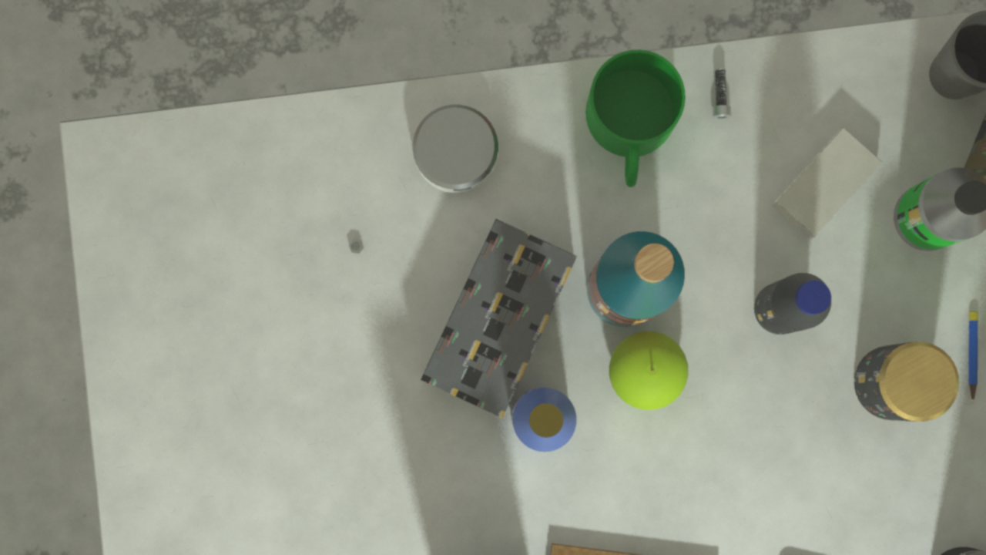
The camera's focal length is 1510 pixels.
What's the camera's distance to the mug near 635,105? Measure in metres.
about 1.52 m
Checking: how far is the spot at pixel 709,35 from my camera right now? Measure in metres.
about 2.31 m
Which lies at the greater depth: the spot at pixel 740,35 or the bottle near 635,279?
the spot at pixel 740,35
Depth reading at the bolt near 721,95? Measure in metres.
about 1.51 m
What's the z-distance of the cup near 967,58 from the camera? Measure in metres.
about 1.52 m
Can you tell if the spot at pixel 678,389 is more than 3 m away from the camera? Yes or no?
no
